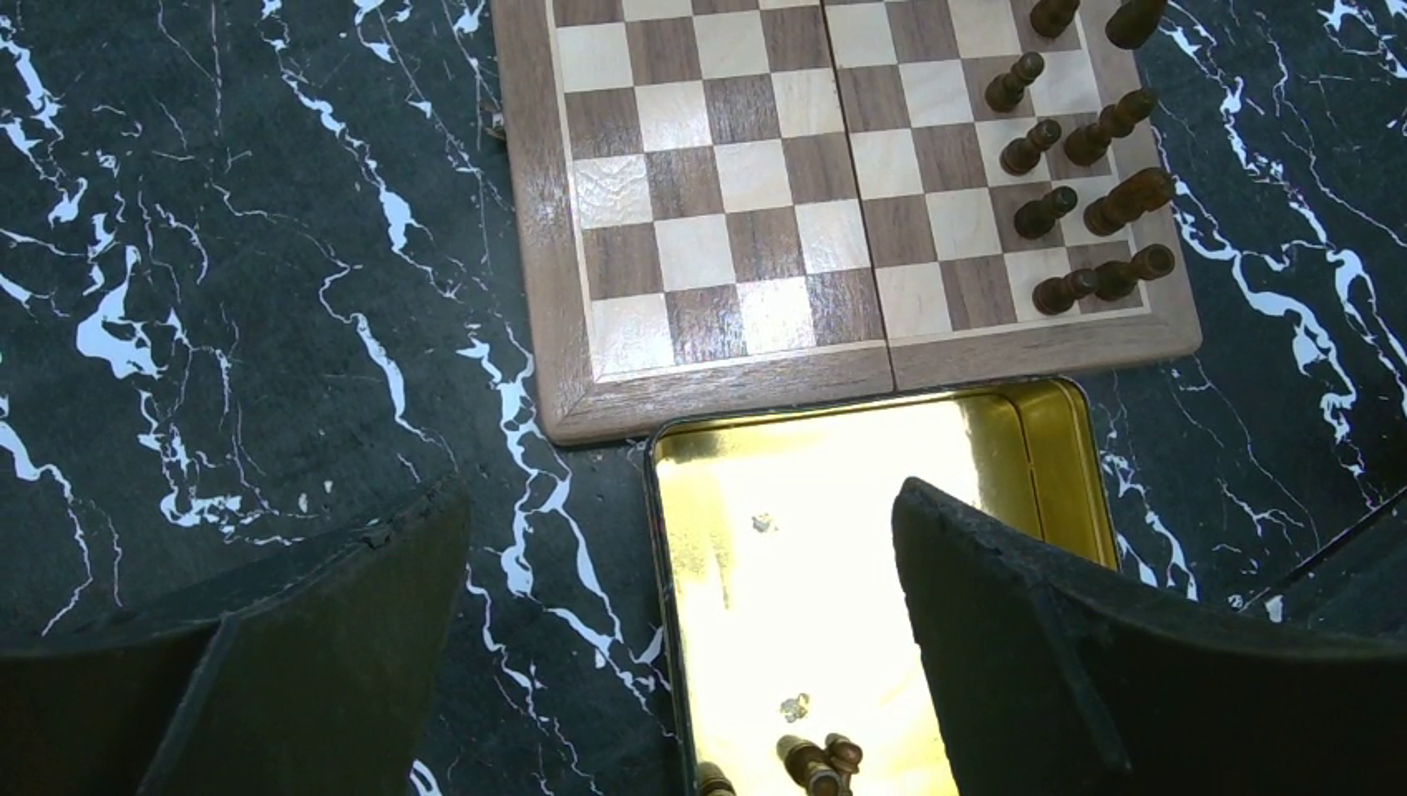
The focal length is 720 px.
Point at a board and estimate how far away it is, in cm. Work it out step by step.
Pixel: (778, 261)
Edge pixels: (519, 224), (1153, 146)
Size in pixels = √((1153 − 519)² + (224 − 146)²) = 639 px
Actual size ≈ 28.4 cm
Distance from the camera = focal length × actual size / size in pixels = 720 × 28.4 / 639 = 32.0 cm
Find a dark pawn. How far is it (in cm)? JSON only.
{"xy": [1009, 87], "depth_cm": 30.5}
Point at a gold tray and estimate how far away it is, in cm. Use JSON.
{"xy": [774, 485], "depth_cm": 30.5}
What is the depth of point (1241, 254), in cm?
34.4
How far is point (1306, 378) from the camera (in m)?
0.34
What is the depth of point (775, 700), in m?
0.29
